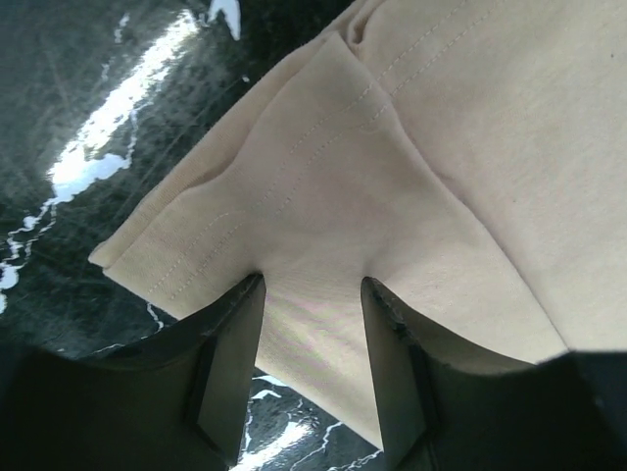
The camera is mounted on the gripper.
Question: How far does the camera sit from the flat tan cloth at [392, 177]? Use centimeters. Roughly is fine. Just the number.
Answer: 13

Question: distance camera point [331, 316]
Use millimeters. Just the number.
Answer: 162

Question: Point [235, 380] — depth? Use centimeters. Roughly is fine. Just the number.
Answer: 11

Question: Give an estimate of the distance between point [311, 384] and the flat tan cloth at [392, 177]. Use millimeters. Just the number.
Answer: 106

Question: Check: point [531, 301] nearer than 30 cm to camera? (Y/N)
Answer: Y

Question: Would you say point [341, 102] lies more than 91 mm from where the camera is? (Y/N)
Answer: Y

